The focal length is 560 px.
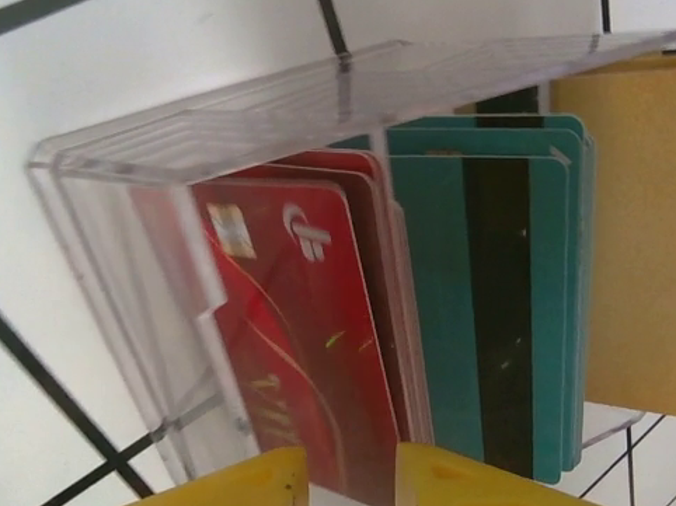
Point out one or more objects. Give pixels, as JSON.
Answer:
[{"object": "clear tray", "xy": [173, 194]}]

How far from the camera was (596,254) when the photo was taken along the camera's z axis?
12.4cm

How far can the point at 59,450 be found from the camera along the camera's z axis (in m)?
0.133

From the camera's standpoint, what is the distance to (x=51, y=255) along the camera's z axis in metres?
0.119

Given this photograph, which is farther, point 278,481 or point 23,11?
point 23,11

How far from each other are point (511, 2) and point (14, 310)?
0.155m

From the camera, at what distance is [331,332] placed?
102mm

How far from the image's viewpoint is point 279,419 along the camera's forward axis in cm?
12.1

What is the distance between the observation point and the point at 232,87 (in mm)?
128

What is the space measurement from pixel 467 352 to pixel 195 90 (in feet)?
0.281

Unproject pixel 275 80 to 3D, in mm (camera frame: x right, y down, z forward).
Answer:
(-15, -40, 131)

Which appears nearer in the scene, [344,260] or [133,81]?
[344,260]

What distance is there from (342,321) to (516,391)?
0.170 feet

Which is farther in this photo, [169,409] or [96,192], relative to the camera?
[169,409]

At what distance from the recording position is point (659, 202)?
11.4 cm

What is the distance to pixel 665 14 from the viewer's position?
0.201m

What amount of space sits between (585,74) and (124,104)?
9.4 centimetres

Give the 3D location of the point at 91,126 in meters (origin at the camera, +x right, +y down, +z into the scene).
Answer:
(-0.051, -0.026, 0.116)
